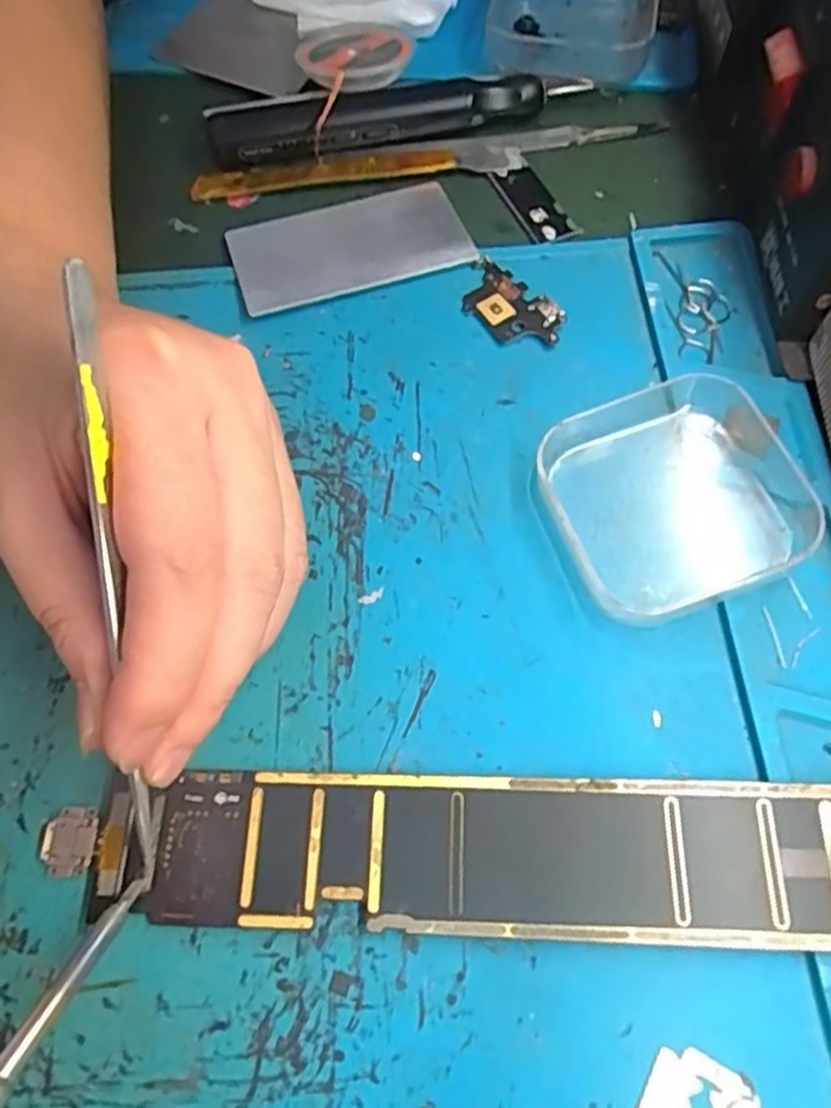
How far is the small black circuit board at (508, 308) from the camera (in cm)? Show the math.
Edge pixels: (474, 288), (556, 344)
Physical size ≈ 3.3 cm
Size in pixels = √((556 - 474)² + (344 - 288)²) = 99 px
Focal length ≈ 770 px
Depth = focal length · physical size / size in pixels = 770 · 3.3 / 99 = 25.7 cm
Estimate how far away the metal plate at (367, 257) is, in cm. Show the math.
Edge pixels: (236, 278), (462, 221)
Physical size ≈ 8.1 cm
Size in pixels = √((462 - 236)² + (278 - 221)²) = 233 px
Depth = focal length · physical size / size in pixels = 770 · 8.1 / 233 = 26.8 cm
